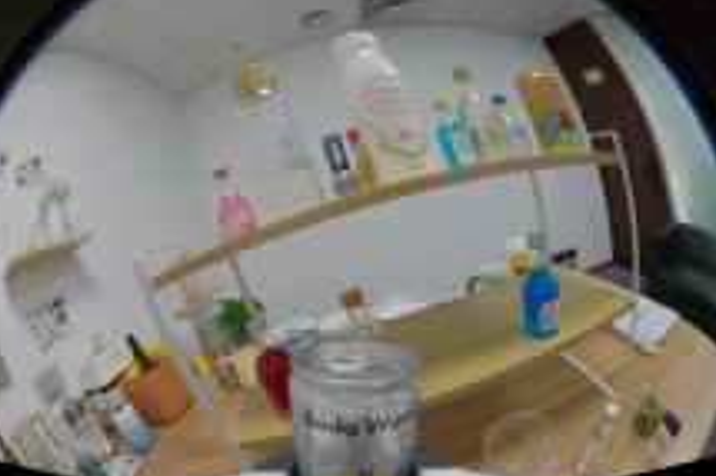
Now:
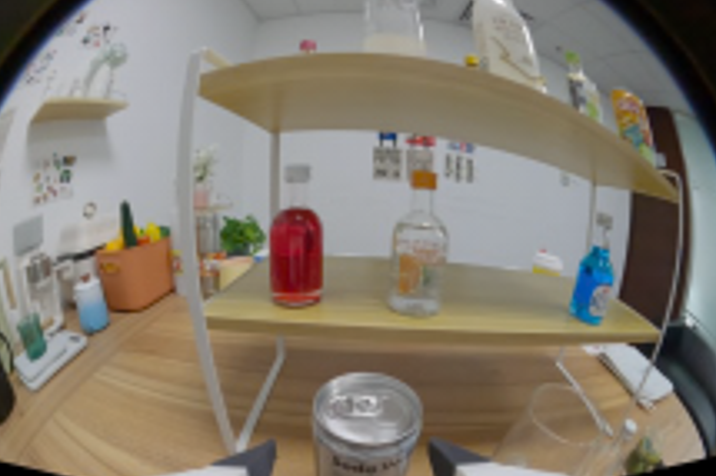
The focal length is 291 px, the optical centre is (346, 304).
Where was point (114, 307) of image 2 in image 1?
[154, 423]
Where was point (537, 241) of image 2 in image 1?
[515, 209]
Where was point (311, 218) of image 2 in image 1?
[281, 354]
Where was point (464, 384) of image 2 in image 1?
[467, 402]
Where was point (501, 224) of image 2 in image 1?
[475, 208]
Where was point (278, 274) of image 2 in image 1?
[274, 399]
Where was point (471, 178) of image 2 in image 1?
hidden
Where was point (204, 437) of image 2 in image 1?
out of view
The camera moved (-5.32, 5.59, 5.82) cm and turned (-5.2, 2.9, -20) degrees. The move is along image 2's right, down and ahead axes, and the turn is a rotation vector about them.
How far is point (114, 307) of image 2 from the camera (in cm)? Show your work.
Same point in image 1: (154, 423)
Lens distortion: too large to triangulate
Depth ≈ 54.0 cm
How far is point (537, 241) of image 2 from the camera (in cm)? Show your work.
Same point in image 1: (515, 209)
Lens distortion: too large to triangulate
Depth ≈ 187.2 cm
